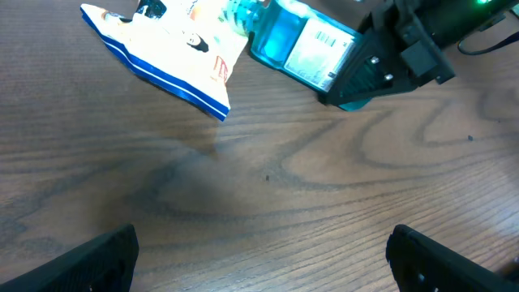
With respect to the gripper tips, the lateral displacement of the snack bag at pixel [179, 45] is 6.1 centimeters left.
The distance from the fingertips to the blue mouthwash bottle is 21.2 centimeters.
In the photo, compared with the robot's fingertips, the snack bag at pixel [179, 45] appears higher.
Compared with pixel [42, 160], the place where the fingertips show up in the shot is lower.
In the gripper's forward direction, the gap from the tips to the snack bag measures 13.8 centimeters.
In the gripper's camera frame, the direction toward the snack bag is up.
